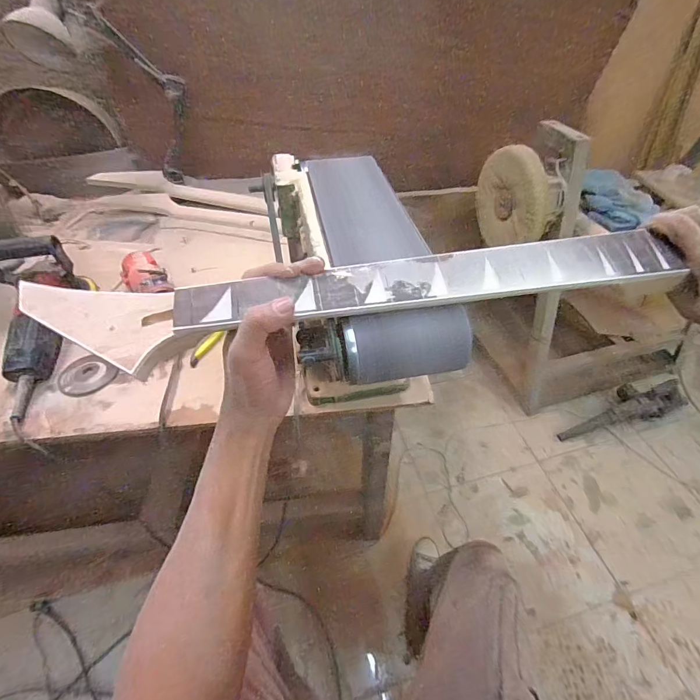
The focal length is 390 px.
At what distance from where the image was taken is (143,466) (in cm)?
56.7

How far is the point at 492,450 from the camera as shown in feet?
4.246

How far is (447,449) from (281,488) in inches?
21.67

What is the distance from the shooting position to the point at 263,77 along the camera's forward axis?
1.029 m

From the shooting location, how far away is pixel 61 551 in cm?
102.2

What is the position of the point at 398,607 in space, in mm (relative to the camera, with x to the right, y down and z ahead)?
(126, 672, 1025)

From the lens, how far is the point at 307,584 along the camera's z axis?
3.404 feet

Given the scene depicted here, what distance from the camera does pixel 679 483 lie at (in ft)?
3.956

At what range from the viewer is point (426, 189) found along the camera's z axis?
135.2 centimetres

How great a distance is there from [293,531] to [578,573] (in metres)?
0.778

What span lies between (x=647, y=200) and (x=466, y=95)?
0.588 meters

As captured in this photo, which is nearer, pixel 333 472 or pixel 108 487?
pixel 108 487

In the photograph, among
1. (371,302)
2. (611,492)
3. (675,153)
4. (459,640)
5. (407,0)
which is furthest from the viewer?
(675,153)

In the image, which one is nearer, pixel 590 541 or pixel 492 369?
pixel 590 541

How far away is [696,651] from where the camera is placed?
926mm

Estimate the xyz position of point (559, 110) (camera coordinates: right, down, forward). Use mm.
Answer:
(602, -686, 1113)

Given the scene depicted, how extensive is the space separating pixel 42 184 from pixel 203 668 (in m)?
1.191

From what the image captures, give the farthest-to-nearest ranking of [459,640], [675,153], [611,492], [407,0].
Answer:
[675,153] → [611,492] → [407,0] → [459,640]

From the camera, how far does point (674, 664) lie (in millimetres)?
912

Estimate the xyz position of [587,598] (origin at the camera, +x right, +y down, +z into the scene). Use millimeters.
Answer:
(611, 639, 1006)

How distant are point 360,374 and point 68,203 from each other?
1070mm

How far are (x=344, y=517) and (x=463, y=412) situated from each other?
0.549 m

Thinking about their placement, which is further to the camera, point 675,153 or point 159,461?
point 675,153
